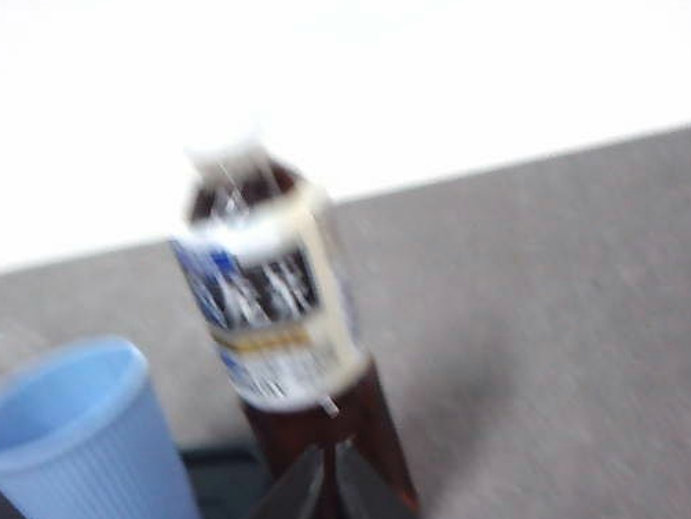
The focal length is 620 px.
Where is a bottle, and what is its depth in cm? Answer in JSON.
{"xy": [255, 244], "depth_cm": 20.0}
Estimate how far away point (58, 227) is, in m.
0.797
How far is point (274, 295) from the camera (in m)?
0.206
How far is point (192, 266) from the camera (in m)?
0.208
